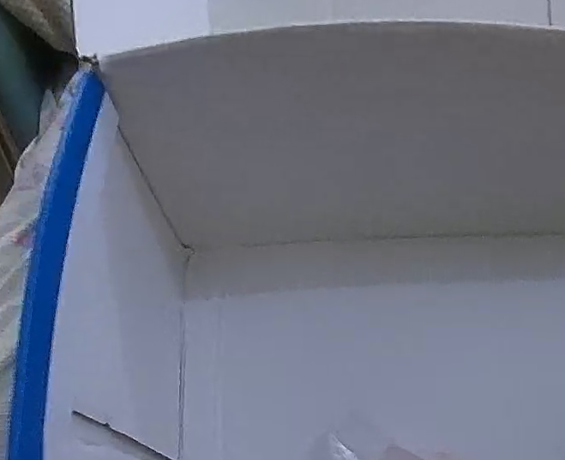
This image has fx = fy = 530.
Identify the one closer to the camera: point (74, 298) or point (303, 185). Point (74, 298).
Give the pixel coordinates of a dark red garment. No dark red garment in this image.
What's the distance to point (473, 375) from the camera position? 21 cm.
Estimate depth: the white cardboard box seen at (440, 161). 21 cm.
